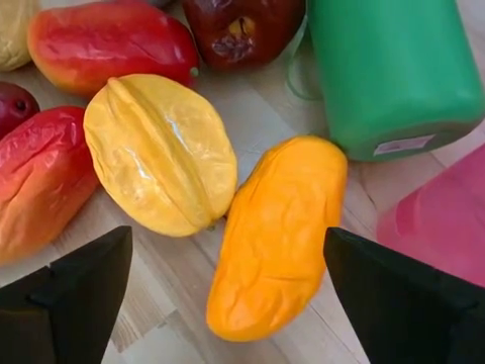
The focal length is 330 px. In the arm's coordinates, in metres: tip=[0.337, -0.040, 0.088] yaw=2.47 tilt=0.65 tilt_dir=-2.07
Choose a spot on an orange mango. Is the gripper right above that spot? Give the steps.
Orange mango: at (276, 235)
Where the gripper would land: (234, 252)
Gap right in the picture ≈ 0.020 m
Gap up in the picture ≈ 0.008 m
Picture right, in the arm's axes = (cos(yaw), sin(yaw)) = (cos(2.47), sin(2.47)) = (-0.783, 0.622)
Picture up, in the arm's axes = (-sin(yaw), cos(yaw)) = (-0.622, -0.783)
Move = gap right × picture right + gap up × picture up = 0.020 × (-0.783, 0.622) + 0.008 × (-0.622, -0.783) = (-0.021, 0.006) m
Goal = tip + move = (0.337, -0.040) + (-0.021, 0.006) = (0.316, -0.034) m
Length of the move = √((-0.021)² + 0.006²) = 0.022 m
Lined up (within 0.02 m)? 0.022 ≥ 0.02, so no
